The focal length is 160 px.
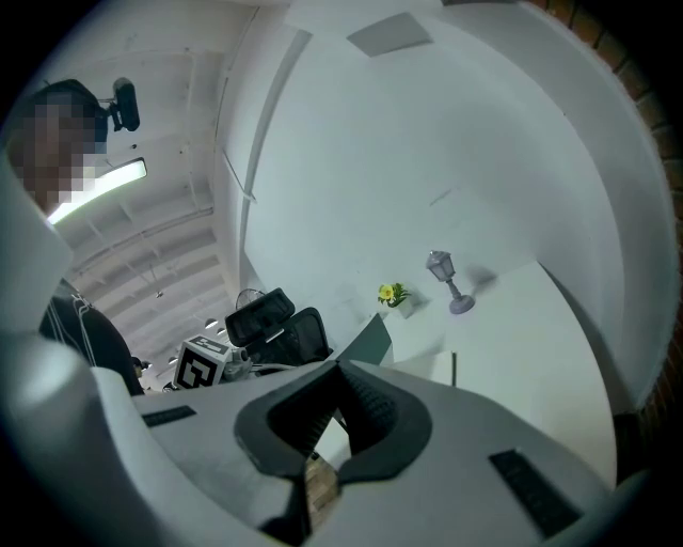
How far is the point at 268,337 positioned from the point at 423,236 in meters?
0.708

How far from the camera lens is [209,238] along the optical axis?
3047 millimetres

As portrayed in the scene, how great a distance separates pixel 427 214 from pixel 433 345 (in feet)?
1.295

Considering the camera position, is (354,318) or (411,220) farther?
(354,318)

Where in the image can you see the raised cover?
[374,340]

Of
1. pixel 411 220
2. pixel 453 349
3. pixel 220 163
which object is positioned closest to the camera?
pixel 453 349

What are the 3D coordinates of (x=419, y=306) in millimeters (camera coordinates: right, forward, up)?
(311, 594, -122)

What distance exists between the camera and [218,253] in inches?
143.25

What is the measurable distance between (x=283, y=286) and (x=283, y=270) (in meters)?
0.231

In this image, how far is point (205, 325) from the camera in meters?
4.228

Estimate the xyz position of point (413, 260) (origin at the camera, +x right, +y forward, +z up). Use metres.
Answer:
(0.267, 0.565, 0.056)

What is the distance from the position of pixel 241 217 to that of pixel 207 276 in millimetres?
3621

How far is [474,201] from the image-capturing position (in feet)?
1.171

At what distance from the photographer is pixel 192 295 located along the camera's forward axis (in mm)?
3616

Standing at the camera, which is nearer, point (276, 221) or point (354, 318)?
point (354, 318)

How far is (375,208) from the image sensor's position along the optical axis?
585mm

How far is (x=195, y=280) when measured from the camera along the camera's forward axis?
3508mm

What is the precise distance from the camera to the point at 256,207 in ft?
4.122
